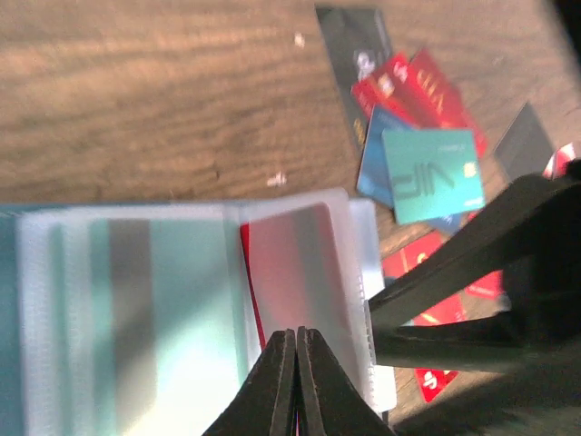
**Question:** What depth would a depth sensor at the camera report for pixel (267, 138)? Round it.
**Answer:** Around 16 cm

**Question:** camera to pixel (451, 101) distance pls
Round it.
**Answer:** Around 24 cm

**Question:** Would pixel (442, 157) be farther from the viewpoint than pixel (158, 50)? True or false?
**Answer:** True

**Question:** What's the as-the-crow-flies distance from pixel (159, 188) to pixel (442, 157)? Round it.
**Answer:** Around 17 cm

**Question:** How far apart are pixel (451, 101) and pixel (143, 188) in real space, point to point? Round it.
**Answer:** Around 21 cm

**Question:** distance from camera to pixel (162, 176)? Round it.
**Answer:** Around 14 cm

**Question:** distance camera pixel (159, 188)
Round it.
**Answer:** Around 14 cm

**Question:** Where along the depth axis is pixel (143, 188), counting from the camera? Round it.
**Answer:** Around 13 cm

